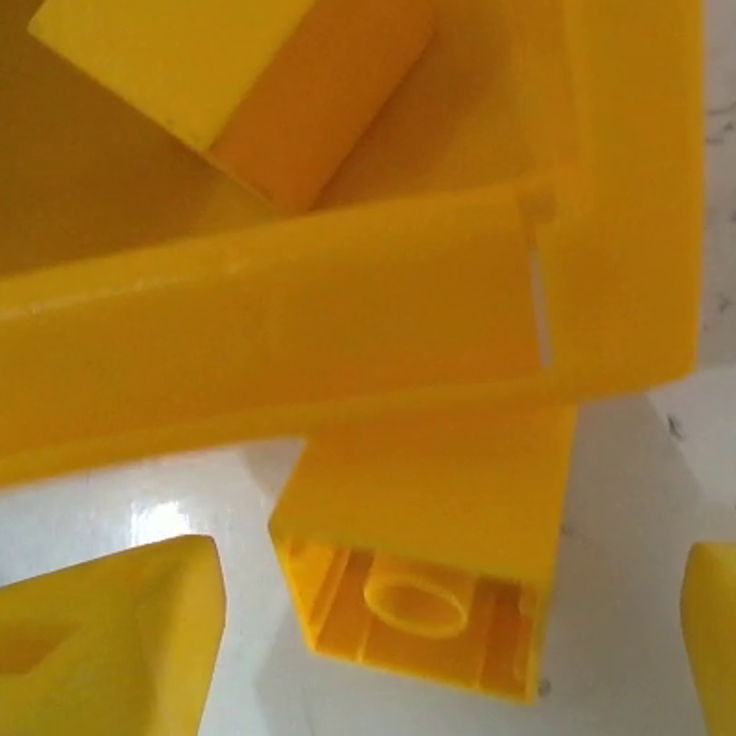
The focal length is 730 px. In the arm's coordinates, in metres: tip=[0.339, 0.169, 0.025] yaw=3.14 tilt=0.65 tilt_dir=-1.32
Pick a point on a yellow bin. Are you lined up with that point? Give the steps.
Yellow bin: at (82, 302)
Where the gripper would land if lowered straight down: (453, 579)
Gap right in the picture ≈ -0.031 m
Gap up in the picture ≈ 0.031 m
Picture right, in the arm's axes = (cos(yaw), sin(yaw)) = (cos(3.14), sin(3.14)) = (-1.000, 0.002)
Picture up, in the arm's axes = (-sin(yaw), cos(yaw)) = (-0.002, -1.000)
Move = gap right × picture right + gap up × picture up = -0.031 × (-1.000, 0.002) + 0.031 × (-0.002, -1.000) = (0.031, -0.031) m
New position = tip + move = (0.339, 0.169) + (0.031, -0.031) = (0.370, 0.138) m
Length of the move = √(0.031² + (-0.031)²) = 0.044 m
Lined up (within 0.02 m)? 0.044 ≥ 0.02, so no
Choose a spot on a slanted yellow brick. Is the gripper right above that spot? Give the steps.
Slanted yellow brick: at (246, 0)
Where the gripper would land if lowered straight down: (453, 579)
Gap right in the picture ≈ -0.020 m
Gap up in the picture ≈ 0.068 m
Picture right, in the arm's axes = (cos(yaw), sin(yaw)) = (cos(3.14), sin(3.14)) = (-1.000, 0.002)
Picture up, in the arm's axes = (-sin(yaw), cos(yaw)) = (-0.002, -1.000)
Move = gap right × picture right + gap up × picture up = -0.020 × (-1.000, 0.002) + 0.068 × (-0.002, -1.000) = (0.020, -0.068) m
New position = tip + move = (0.339, 0.169) + (0.020, -0.068) = (0.359, 0.101) m
Length of the move = √(0.020² + (-0.068)²) = 0.071 m
Lined up (within 0.02 m)? 0.071 ≥ 0.02, so no
